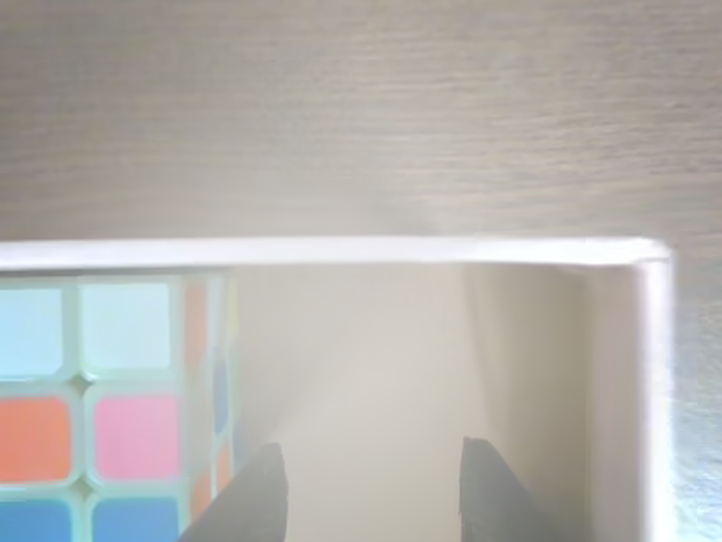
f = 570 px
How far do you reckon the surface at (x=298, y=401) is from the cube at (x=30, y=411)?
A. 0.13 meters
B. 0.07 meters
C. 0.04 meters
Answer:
B
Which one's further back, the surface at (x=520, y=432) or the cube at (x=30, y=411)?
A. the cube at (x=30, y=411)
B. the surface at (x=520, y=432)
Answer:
B
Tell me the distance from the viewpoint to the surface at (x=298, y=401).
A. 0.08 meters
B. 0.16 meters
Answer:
B
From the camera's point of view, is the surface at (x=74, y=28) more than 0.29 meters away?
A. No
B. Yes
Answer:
A
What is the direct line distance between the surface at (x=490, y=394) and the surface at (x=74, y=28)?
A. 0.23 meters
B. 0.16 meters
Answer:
B
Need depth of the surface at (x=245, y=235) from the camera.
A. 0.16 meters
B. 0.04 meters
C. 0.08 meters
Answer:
A
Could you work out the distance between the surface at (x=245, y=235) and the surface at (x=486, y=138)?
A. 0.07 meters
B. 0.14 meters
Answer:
A
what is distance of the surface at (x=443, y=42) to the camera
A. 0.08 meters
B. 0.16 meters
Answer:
B
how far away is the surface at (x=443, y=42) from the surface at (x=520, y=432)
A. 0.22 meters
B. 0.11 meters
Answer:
B
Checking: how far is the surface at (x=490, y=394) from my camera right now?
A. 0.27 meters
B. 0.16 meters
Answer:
B
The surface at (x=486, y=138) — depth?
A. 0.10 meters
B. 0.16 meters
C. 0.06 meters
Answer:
B
